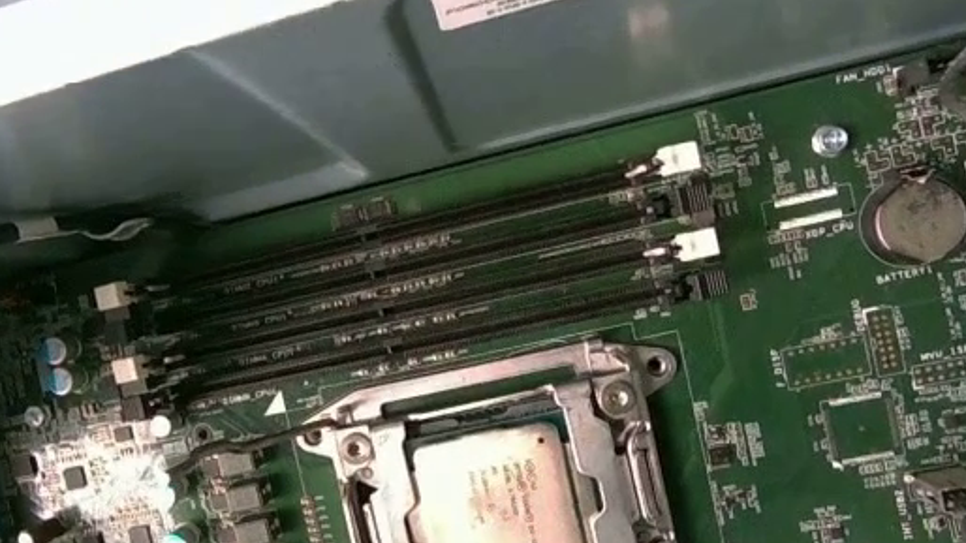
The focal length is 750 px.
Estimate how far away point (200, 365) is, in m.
0.209
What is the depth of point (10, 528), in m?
0.223
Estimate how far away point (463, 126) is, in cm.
15.9
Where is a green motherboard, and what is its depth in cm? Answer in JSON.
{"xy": [805, 331], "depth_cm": 18.5}
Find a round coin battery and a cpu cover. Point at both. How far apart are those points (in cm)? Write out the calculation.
Round coin battery: at (914, 215), depth ≈ 17.5 cm
Cpu cover: at (628, 465), depth ≈ 18.8 cm
Offset across the image ≈ 8.9 cm
Depth offset = 18.8 - 17.5 = 1.3 cm
Straight-line distance = √(offset across the image² + depth offset²) = √(8.9² + 1.3²) = 9.0 cm
